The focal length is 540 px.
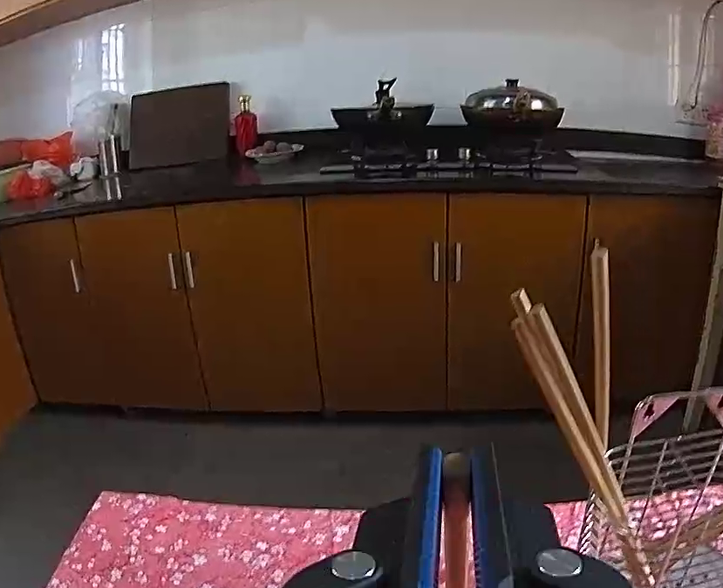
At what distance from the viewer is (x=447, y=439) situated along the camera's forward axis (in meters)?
1.517

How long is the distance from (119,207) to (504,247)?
1.091m

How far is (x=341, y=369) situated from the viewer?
1556mm

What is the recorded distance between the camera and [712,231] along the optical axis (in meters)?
1.278

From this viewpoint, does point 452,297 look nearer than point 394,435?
Yes

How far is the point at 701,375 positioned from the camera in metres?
1.338

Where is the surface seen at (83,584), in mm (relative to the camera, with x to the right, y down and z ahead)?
(-247, 233, 362)

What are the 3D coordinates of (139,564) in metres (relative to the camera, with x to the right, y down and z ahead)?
(-0.198, 0.220, 0.388)

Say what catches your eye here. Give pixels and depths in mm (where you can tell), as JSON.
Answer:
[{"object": "wire utensil holder", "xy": [687, 482]}, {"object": "red floral tablecloth", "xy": [199, 570], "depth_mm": 386}]

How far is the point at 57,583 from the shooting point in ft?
1.177

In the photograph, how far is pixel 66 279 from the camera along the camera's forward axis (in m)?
1.537

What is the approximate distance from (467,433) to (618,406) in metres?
0.496

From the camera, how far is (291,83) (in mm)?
1807

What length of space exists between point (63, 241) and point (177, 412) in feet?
2.231

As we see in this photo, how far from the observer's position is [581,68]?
5.497ft

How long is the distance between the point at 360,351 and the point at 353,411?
0.211 meters

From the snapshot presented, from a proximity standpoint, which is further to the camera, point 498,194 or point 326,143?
point 326,143

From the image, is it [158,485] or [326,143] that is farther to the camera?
[326,143]
